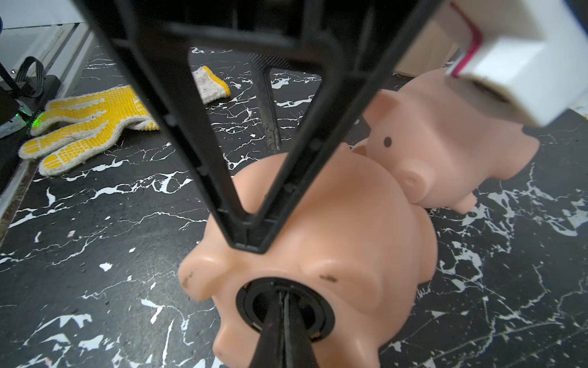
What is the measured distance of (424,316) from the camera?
6.01 inches

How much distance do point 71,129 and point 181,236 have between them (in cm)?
18.9

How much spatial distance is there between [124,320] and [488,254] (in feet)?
0.971

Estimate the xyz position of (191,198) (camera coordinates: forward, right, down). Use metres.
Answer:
(0.199, -0.091, 0.011)

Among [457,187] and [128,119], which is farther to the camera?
[128,119]

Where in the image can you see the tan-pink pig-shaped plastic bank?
(350,223)

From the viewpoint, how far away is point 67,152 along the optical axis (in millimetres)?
216

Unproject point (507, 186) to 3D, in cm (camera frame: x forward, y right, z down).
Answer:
(22.3, 24.1, 0.0)

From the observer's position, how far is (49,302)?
0.148 m

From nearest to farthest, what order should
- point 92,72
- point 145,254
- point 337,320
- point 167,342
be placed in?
point 337,320, point 167,342, point 145,254, point 92,72

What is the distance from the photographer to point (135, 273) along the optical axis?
0.528 ft

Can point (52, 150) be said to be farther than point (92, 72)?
No

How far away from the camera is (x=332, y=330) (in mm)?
80

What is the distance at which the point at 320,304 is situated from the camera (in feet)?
0.252

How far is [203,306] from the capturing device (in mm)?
151

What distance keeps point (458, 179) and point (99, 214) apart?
0.292m

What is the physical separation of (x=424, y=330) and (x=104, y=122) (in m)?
0.363

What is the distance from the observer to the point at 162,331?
0.464 ft
